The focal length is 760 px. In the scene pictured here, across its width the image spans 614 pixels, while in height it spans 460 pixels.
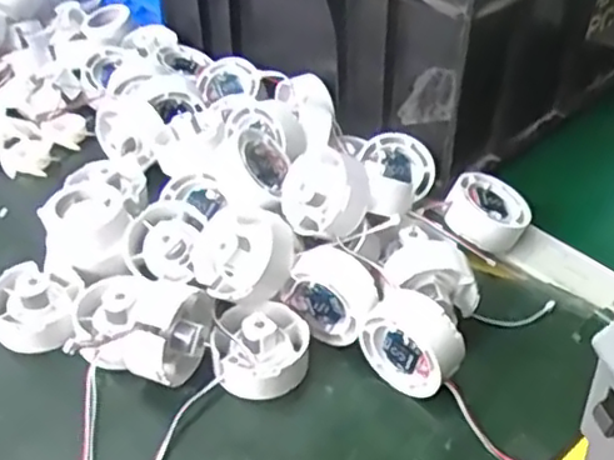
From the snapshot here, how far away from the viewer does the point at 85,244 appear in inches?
18.92

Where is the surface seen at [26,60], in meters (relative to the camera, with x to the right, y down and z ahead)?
(-0.240, -0.145, 0.660)

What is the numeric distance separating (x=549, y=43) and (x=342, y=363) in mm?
305

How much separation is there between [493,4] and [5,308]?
1.140ft

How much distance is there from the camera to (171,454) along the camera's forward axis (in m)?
0.396

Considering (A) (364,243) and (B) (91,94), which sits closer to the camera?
(A) (364,243)

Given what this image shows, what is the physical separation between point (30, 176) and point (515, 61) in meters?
0.380

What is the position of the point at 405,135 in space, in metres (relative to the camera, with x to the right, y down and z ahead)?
(0.071, -0.067, 0.541)

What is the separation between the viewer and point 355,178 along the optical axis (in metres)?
0.452

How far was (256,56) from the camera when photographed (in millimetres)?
659

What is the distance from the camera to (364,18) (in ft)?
1.821

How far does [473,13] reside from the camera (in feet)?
1.501

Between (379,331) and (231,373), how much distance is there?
0.085 meters

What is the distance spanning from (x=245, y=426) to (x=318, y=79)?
29.5 cm

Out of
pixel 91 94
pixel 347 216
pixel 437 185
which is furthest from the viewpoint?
pixel 91 94

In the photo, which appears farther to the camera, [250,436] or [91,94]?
[91,94]

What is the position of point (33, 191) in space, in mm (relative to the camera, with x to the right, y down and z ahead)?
(-213, -30, 598)

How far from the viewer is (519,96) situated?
582 millimetres

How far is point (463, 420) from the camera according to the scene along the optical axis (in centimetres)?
39.6

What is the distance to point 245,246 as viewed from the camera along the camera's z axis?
0.431 m

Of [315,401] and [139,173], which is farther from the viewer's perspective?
[139,173]

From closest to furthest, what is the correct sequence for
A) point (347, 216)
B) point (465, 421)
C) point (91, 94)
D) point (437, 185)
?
point (465, 421)
point (347, 216)
point (437, 185)
point (91, 94)

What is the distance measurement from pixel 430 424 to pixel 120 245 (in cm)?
21.9
